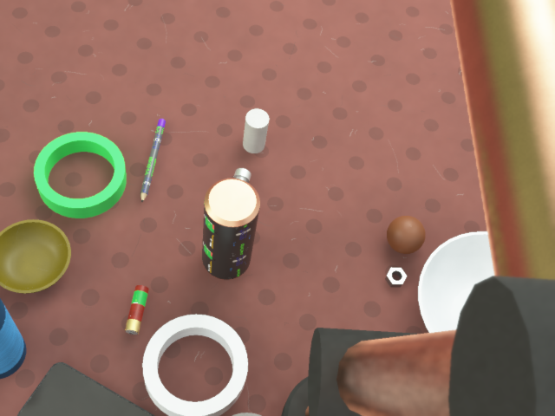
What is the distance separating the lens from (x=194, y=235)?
0.858m

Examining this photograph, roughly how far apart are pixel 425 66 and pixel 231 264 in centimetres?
40.2

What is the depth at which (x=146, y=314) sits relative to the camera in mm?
808

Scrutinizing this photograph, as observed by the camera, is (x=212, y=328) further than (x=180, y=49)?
No

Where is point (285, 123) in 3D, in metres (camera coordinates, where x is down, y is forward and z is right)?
(-0.103, 0.942, 0.010)

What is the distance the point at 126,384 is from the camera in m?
0.771

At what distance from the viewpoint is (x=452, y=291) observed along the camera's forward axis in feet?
2.795

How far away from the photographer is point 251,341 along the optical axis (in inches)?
31.73

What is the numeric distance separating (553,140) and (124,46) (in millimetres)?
776

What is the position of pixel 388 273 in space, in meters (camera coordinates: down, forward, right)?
(0.072, 0.849, 0.121)

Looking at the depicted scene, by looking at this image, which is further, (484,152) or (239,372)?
(239,372)

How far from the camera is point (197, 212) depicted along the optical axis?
87.1cm

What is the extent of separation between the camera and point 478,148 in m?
0.309

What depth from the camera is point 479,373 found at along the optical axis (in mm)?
245

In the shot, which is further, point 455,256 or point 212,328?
point 455,256

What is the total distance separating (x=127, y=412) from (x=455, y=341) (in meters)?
0.544

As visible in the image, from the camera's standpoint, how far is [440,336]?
0.375 metres

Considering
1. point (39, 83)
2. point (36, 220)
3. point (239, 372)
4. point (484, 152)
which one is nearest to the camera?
point (484, 152)

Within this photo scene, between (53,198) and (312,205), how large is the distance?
11.35 inches

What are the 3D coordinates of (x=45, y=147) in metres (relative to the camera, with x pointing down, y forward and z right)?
(-0.067, 0.863, -0.259)

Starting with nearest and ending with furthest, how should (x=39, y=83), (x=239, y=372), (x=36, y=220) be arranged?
(x=239, y=372)
(x=36, y=220)
(x=39, y=83)

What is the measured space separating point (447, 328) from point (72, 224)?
0.424 meters

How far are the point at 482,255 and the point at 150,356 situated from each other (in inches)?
14.85
